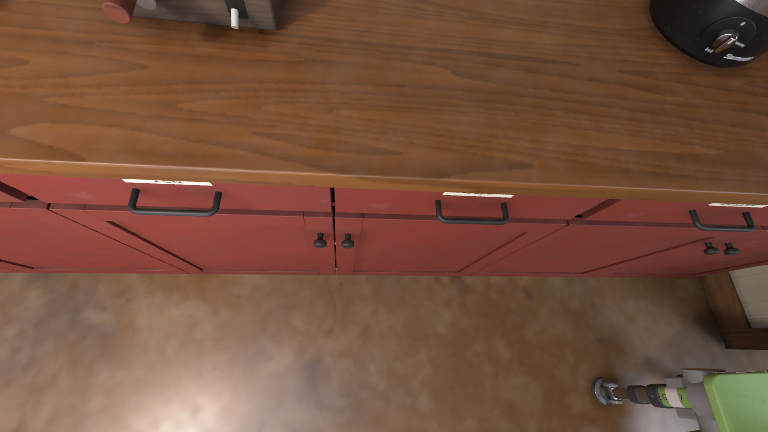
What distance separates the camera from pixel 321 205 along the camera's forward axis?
0.568 metres

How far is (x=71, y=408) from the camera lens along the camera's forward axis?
1.013 metres

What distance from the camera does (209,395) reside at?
1071 millimetres

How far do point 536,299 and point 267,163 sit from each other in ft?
4.180

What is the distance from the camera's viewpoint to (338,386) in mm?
1129

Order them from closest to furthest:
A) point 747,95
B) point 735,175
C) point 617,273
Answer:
point 735,175, point 747,95, point 617,273

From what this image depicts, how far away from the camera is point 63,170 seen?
0.397 metres

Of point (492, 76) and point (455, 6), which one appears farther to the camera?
point (455, 6)

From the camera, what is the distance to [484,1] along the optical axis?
1.910ft

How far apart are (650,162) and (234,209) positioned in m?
0.698

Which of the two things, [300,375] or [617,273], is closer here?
[300,375]

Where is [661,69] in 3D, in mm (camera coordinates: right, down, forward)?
(495, -262, 578)

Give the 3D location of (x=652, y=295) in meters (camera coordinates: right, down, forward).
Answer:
(1.169, 0.346, 1.408)

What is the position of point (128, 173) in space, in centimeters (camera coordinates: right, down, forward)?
(-32.1, -5.3, 40.6)

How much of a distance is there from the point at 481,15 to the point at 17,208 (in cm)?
86.8

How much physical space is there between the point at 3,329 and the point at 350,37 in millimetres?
1474

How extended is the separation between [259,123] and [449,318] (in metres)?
1.067

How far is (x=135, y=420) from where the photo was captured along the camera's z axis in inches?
40.26

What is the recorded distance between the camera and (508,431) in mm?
1147

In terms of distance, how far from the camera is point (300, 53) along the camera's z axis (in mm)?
485

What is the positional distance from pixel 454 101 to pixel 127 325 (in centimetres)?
129.3

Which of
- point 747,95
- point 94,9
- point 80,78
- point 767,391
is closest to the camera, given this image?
point 80,78

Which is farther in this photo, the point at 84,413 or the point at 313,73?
the point at 84,413
